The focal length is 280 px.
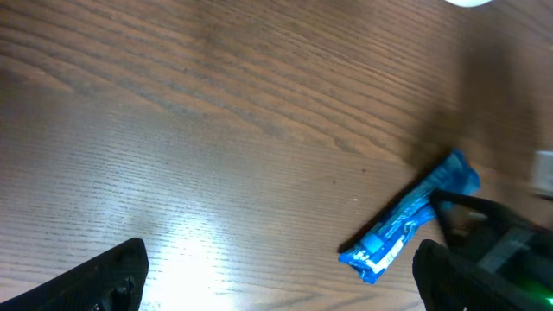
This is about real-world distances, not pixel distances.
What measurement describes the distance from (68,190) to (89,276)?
8.62 inches

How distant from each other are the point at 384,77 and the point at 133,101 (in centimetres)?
25.0

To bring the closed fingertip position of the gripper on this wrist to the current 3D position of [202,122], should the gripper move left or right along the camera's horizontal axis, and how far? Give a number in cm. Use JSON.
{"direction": "left", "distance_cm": 7.0}

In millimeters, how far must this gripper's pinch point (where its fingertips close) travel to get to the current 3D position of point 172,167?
197

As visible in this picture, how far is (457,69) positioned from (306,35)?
0.19 meters

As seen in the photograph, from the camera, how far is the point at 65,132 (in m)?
0.23

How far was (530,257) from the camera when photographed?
0.21m

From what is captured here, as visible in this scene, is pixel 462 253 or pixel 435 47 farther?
pixel 435 47

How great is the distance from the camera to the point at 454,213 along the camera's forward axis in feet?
0.93

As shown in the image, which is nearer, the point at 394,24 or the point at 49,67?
the point at 49,67

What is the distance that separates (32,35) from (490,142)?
0.50 metres

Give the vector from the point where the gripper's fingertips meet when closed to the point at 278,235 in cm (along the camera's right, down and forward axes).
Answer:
(0.1, 5.4, 21.5)

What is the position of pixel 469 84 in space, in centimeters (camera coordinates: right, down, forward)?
(23.0, -8.7, 33.6)

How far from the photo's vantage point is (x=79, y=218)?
251 millimetres

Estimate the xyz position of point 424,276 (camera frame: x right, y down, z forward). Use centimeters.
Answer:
(4.7, 3.8, 8.9)

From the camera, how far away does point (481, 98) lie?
0.34m

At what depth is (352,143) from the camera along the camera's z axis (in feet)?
1.02

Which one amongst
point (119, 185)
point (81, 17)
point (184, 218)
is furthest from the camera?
point (184, 218)

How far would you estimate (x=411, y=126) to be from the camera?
1.071 feet

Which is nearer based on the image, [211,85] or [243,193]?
[211,85]

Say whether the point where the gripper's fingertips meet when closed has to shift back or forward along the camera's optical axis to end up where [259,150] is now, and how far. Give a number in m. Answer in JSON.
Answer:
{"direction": "forward", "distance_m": 0.187}

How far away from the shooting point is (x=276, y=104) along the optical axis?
27.7 centimetres

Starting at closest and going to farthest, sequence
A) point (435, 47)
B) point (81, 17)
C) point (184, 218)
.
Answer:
point (81, 17)
point (184, 218)
point (435, 47)

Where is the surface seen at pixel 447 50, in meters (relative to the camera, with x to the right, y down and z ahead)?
(0.192, -0.121, 0.316)

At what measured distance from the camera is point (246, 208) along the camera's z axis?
0.29m

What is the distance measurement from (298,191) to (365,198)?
0.283 feet

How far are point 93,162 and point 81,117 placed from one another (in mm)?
40
